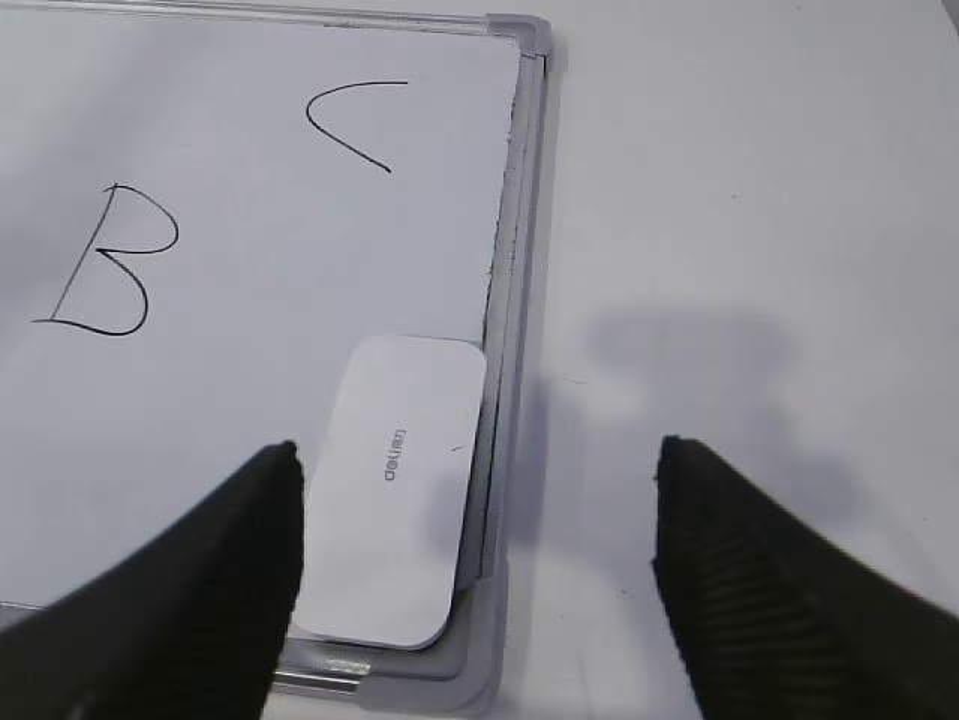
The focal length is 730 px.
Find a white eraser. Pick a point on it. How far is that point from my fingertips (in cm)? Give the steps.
Where the fingertips would meet: pixel (475, 487), depth ≈ 12.1 cm
White eraser: pixel (393, 483), depth ≈ 28.5 cm
Ahead = object depth − fingertip depth = 28.5 − 12.1 = 16.4 cm
Right of the fingertips ≈ -3.4 cm
Down from the fingertips ≈ 3.3 cm
Straight-line distance = √(ahead² + right² + down²) = √(16.4² + (-3.4)² + 3.3²) = 17.1 cm
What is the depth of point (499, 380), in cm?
35.3
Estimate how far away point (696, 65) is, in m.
0.509
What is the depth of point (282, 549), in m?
0.108
